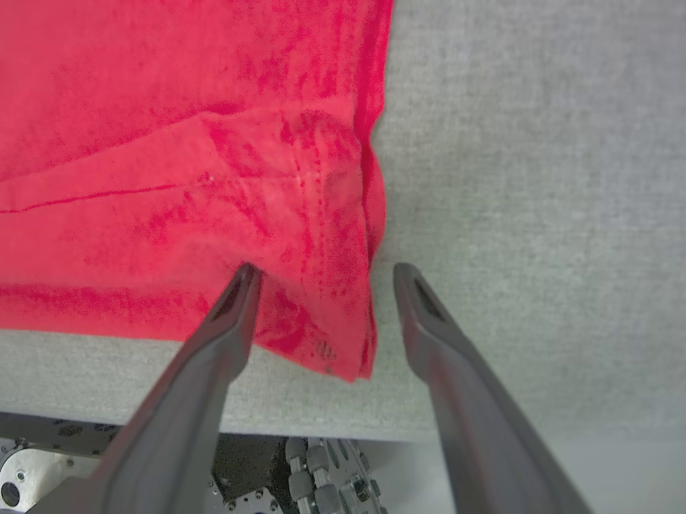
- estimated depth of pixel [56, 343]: 123 millimeters
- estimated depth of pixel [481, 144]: 110 millimeters
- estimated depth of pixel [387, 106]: 108 millimeters
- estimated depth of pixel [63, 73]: 102 millimeters
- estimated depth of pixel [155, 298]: 116 millimeters
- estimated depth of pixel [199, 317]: 116 millimeters
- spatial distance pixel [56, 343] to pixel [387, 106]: 147 millimeters
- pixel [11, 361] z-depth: 121 millimeters
